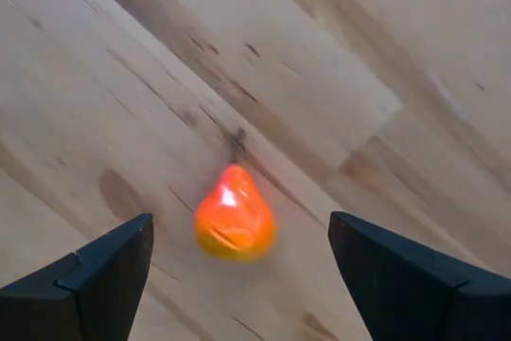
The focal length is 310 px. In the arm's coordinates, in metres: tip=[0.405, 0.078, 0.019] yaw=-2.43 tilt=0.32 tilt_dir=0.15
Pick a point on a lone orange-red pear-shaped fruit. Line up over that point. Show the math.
Lone orange-red pear-shaped fruit: at (235, 213)
Spot straight below the gripper: (247, 222)
Gap right in the image ≈ -0.004 m
Gap up in the image ≈ 0.003 m
Image right, in the arm's axes = (cos(yaw), sin(yaw)) = (cos(-2.43), sin(-2.43)) = (-0.757, -0.653)
Image up, in the arm's axes = (-sin(yaw), cos(yaw)) = (0.653, -0.757)
Move = gap right * image right + gap up * image up = -0.004 * (-0.757, -0.653) + 0.003 * (0.653, -0.757) = (0.005, 0.000) m
Target = tip + move = (0.405, 0.078) + (0.005, 0.000) = (0.410, 0.078) m
Length of the move = sqrt(0.005^2 + 0.000^2) = 0.005 m
Already lined up (within 0.02 m)? 0.005 < 0.02, so yes
